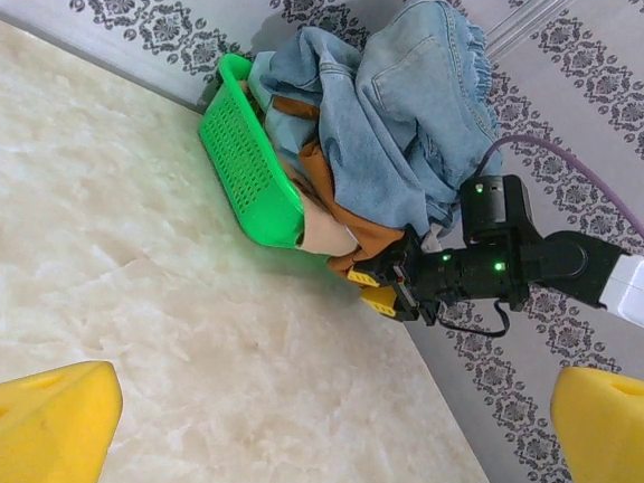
fingertips to the tilted basket at <252, 168>: 41.6 cm
gripper advance to level with the trousers at <418, 101>: 38.5 cm
the trousers at <418, 101> horizontal side vs hand: Right
